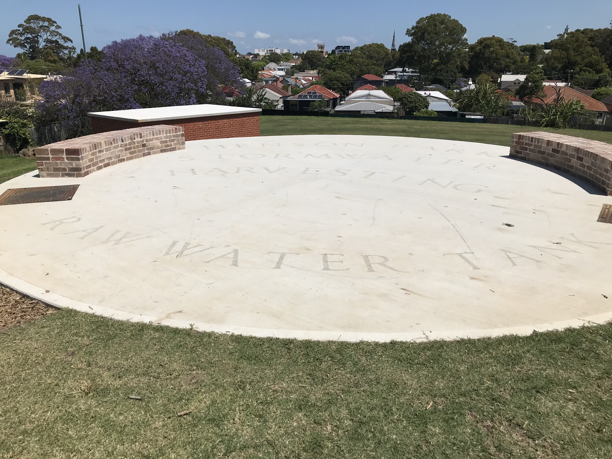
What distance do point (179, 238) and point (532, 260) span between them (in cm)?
494

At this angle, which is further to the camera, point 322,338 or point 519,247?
point 519,247

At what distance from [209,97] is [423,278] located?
29.1 metres

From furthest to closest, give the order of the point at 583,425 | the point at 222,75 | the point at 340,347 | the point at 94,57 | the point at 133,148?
the point at 94,57, the point at 222,75, the point at 133,148, the point at 340,347, the point at 583,425

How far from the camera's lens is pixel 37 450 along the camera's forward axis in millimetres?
2926

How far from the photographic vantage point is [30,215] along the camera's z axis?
773 cm

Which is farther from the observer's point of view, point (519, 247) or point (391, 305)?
point (519, 247)

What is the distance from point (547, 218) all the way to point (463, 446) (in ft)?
19.4

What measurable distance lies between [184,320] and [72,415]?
148 centimetres

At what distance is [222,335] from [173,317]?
2.14ft

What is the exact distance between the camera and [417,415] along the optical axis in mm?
3256

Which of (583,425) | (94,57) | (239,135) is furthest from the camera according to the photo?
(94,57)

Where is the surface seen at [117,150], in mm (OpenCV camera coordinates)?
(-4817, -2015, 11594)

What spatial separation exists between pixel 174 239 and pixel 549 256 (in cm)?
527

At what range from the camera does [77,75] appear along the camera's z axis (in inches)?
939

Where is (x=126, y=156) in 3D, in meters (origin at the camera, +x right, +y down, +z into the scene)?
(-4.75, -1.92, 12.02)

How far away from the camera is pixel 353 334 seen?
435 cm

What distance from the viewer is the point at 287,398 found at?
3436mm

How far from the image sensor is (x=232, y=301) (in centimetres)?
498

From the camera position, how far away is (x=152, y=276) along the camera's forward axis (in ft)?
18.1

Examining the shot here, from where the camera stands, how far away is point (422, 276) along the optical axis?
220 inches

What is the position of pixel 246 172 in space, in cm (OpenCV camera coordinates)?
(-143, -136, 1093)

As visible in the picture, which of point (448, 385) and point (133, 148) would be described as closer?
point (448, 385)
